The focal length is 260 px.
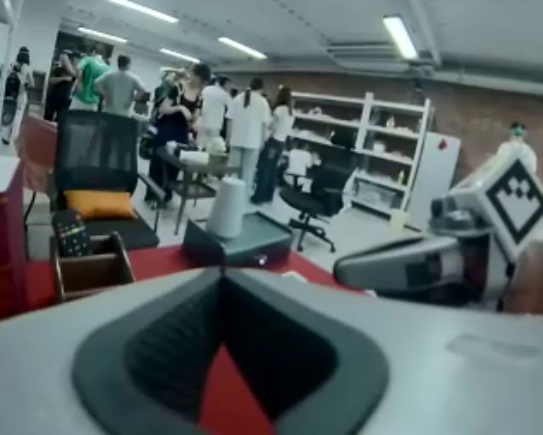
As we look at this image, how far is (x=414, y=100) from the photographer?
3.986m

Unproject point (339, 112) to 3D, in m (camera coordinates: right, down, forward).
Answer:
(1.321, -1.872, 4.583)

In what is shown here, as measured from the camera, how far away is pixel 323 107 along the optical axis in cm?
469.9

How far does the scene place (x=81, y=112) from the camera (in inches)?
42.50

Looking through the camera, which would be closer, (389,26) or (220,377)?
(220,377)

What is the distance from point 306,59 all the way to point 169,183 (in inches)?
158.34

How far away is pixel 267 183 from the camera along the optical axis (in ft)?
11.492

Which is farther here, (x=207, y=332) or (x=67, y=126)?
(x=67, y=126)

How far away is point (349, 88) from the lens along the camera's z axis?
445.6 cm

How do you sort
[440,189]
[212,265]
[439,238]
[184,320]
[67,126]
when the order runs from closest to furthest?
[184,320] → [439,238] → [212,265] → [67,126] → [440,189]

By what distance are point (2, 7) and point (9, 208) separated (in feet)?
4.138

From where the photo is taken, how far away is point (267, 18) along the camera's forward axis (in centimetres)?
330.1

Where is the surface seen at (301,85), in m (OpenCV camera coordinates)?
(0.702, -2.627, 4.853)

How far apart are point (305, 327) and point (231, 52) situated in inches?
219.95

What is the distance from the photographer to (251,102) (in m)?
2.799

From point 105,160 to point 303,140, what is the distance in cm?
401.2

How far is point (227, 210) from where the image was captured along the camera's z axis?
57.6 cm

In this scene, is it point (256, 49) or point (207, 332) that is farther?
point (256, 49)

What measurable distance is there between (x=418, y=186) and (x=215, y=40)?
4394 mm

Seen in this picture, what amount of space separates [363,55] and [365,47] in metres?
0.220

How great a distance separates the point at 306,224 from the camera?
9.227 feet

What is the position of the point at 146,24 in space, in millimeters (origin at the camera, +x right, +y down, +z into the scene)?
(-2274, -3586, 3585)

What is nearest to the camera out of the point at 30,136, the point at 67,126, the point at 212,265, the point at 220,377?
the point at 220,377
